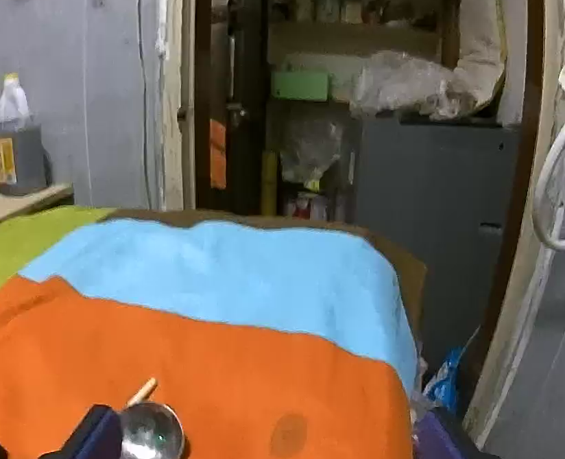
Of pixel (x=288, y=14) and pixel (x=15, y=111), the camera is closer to pixel (x=15, y=111).
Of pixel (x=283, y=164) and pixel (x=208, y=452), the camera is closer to pixel (x=208, y=452).
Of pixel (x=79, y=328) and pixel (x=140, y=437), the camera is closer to pixel (x=140, y=437).
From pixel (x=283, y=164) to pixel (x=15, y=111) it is 56.2 inches.
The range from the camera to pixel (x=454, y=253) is 44.2 inches.
